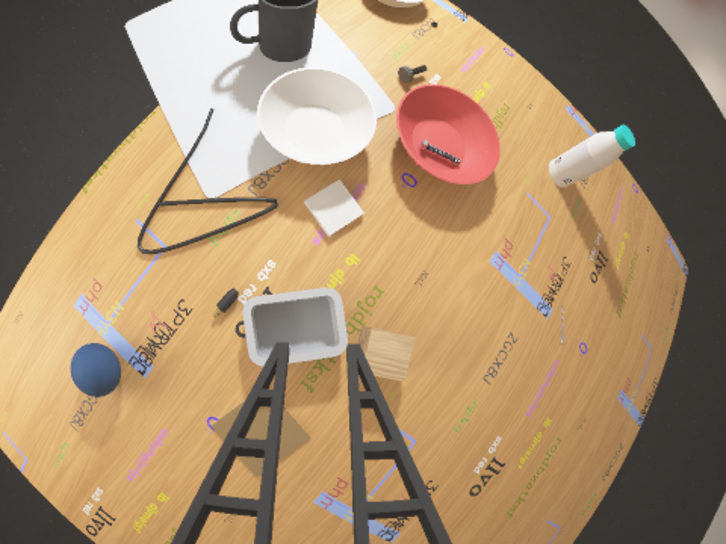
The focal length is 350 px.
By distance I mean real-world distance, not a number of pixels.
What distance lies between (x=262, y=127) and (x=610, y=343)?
581 millimetres

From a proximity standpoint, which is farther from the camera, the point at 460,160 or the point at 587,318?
the point at 587,318

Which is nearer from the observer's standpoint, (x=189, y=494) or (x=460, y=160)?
(x=189, y=494)

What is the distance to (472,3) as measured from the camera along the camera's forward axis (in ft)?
4.334

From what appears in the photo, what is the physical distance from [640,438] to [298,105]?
1.998m

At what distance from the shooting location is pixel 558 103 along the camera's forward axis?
50.1cm

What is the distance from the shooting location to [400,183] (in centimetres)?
40.2

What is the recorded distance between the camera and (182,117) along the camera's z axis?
35.0cm

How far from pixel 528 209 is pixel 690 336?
2.057m

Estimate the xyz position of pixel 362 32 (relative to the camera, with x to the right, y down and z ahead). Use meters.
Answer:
(0.007, -0.349, 0.426)

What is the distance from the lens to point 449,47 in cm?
45.9

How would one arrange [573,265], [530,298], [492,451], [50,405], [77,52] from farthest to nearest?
[77,52] > [573,265] > [530,298] > [492,451] > [50,405]

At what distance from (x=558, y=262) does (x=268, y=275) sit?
390 millimetres

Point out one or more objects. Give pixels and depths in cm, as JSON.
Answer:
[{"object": "plug", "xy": [226, 301], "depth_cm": 32.8}, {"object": "tray", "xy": [295, 325], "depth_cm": 35.0}, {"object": "tile", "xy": [333, 207], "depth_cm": 37.0}, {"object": "bolt", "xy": [439, 151], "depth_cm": 40.6}, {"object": "bowl", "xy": [316, 115], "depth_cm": 38.4}, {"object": "cube", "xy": [386, 352], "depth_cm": 32.6}]

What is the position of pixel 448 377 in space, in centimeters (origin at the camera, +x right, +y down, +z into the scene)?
(10.0, 12.1, 38.4)

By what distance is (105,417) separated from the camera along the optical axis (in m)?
0.288

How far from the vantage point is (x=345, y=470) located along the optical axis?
0.343 meters

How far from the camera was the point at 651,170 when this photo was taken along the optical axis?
58.27 inches
